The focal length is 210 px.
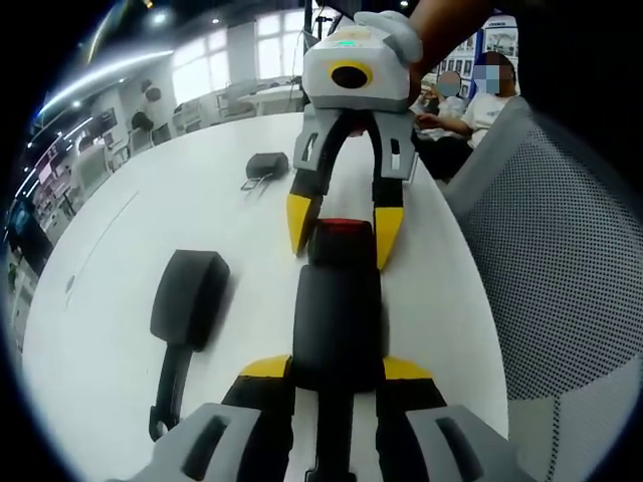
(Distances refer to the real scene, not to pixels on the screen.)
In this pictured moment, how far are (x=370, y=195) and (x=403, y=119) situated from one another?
0.107m

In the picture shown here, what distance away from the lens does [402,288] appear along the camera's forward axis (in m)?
0.158

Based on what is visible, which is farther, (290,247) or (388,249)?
(290,247)

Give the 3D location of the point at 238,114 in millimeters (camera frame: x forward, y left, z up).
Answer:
(2864, 1632, 2507)

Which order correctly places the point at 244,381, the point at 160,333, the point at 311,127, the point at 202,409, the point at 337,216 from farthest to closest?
the point at 337,216, the point at 311,127, the point at 160,333, the point at 244,381, the point at 202,409

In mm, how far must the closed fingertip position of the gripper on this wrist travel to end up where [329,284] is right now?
44

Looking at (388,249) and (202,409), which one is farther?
(388,249)

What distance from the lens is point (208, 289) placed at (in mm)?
130

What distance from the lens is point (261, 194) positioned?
9.61 inches

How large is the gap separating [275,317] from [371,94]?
175 mm

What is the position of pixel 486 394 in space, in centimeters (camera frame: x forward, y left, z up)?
(9.7, -11.0, -9.6)

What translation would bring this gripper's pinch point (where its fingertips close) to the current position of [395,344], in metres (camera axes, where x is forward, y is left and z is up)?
(0.014, -0.039, 0.000)

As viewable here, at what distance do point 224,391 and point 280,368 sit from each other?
5.8 centimetres

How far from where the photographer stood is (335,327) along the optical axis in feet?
0.348

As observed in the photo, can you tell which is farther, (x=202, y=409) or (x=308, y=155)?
(x=308, y=155)

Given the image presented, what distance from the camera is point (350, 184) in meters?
0.254

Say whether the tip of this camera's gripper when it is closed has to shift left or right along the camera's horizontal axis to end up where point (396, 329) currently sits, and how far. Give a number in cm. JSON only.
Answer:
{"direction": "right", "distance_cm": 4.1}

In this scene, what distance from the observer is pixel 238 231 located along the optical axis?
202mm

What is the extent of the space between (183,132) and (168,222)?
4914 millimetres

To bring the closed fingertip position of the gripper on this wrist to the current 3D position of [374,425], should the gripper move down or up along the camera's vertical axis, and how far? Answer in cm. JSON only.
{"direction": "down", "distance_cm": 4.0}

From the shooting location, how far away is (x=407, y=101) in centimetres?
12.2

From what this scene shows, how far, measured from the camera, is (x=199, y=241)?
19.4cm

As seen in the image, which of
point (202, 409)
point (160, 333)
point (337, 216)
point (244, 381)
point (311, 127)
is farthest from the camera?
point (337, 216)

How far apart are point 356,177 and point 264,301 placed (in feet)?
0.651

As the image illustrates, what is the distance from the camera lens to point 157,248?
18.9 cm

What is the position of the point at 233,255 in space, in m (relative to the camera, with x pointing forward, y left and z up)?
(0.181, 0.090, 0.002)

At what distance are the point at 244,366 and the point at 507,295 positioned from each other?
0.232 meters
